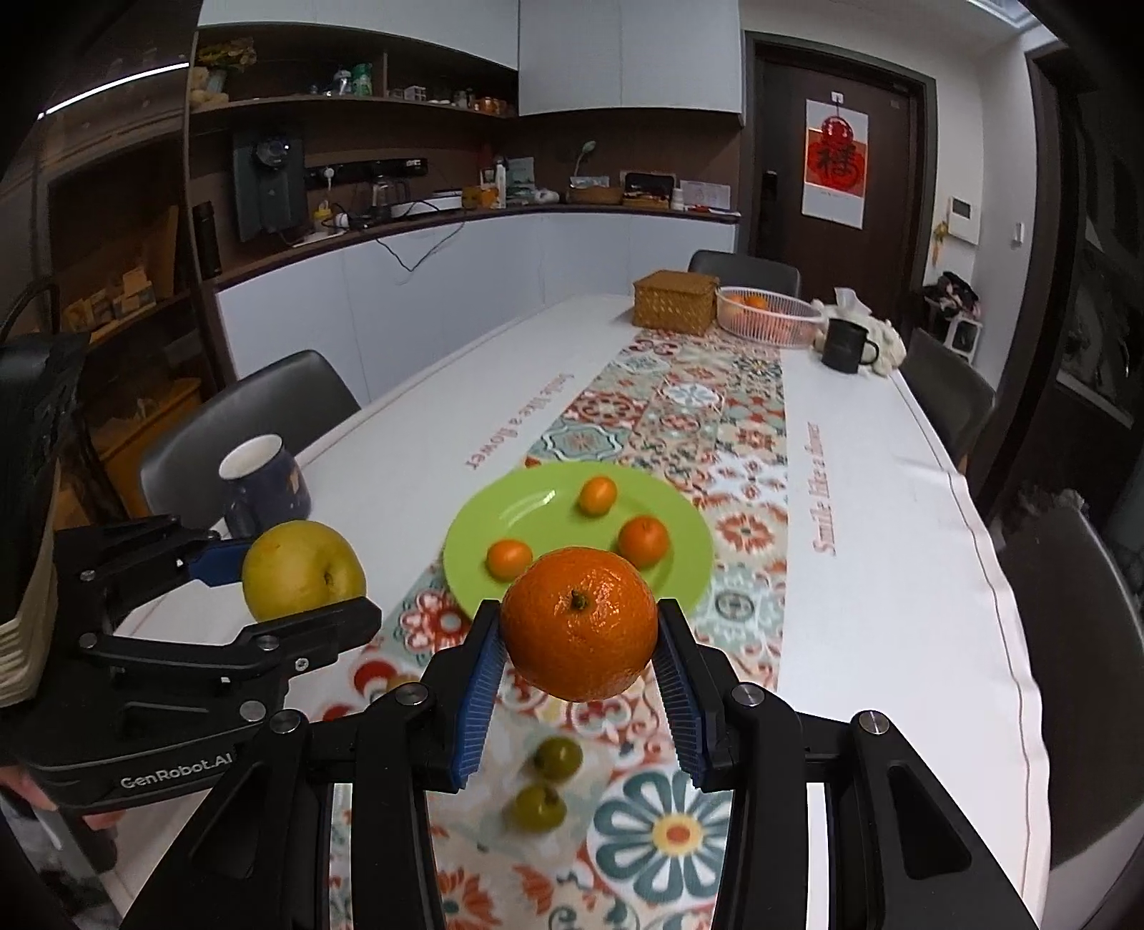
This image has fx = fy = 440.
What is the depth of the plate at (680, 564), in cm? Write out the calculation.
Actual size: about 22.1 cm
Edge pixels: (447, 532), (711, 537)
Size in pixels = sqrt((711 - 447)^2 + (537 - 532)^2) = 264 px
Distance from the camera = focal length * actual size / size in pixels = 440 * 22.1 / 264 = 36.8 cm
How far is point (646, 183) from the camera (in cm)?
170.6
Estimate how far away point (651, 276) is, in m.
0.92
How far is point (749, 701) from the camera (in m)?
0.07
